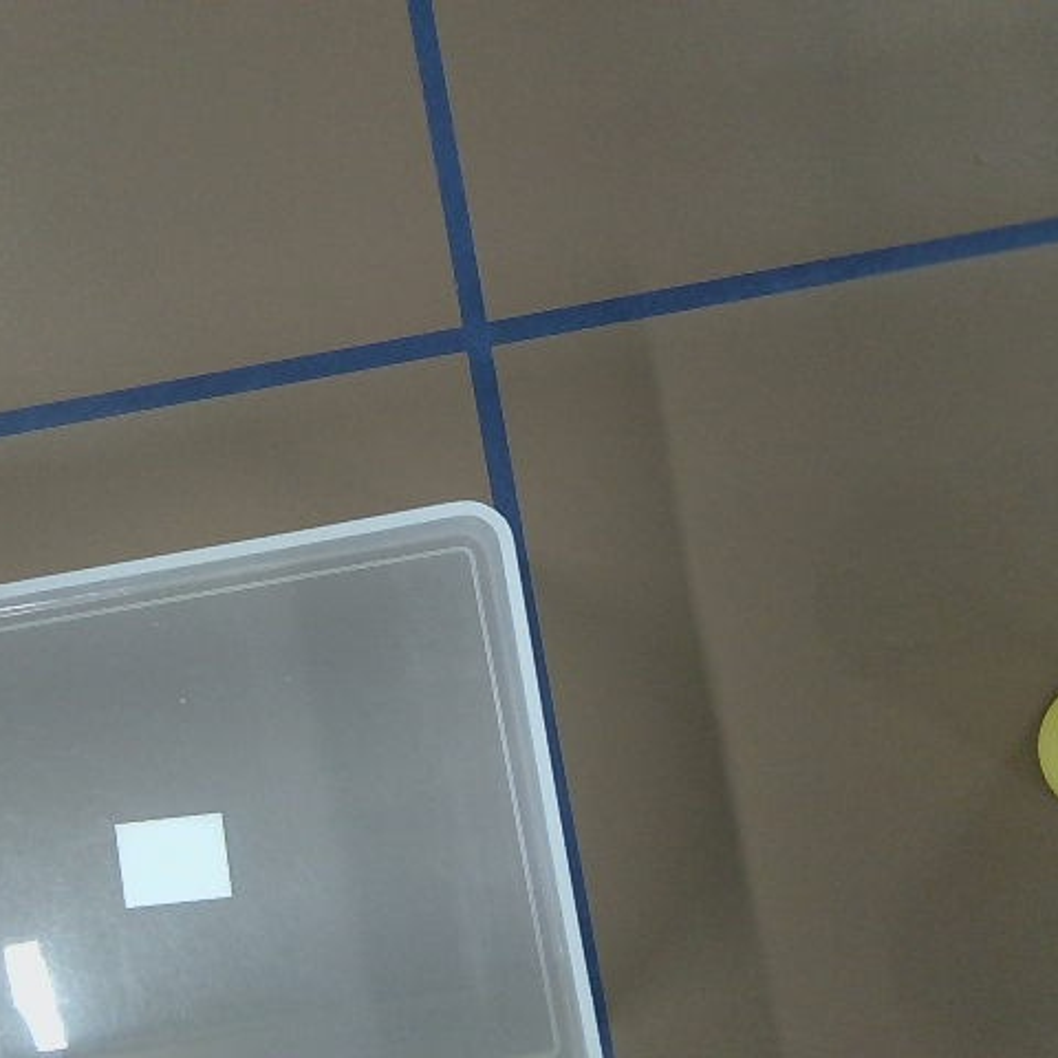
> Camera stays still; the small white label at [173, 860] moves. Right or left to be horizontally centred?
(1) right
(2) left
(1)
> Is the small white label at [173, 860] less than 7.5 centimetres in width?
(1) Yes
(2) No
(1)
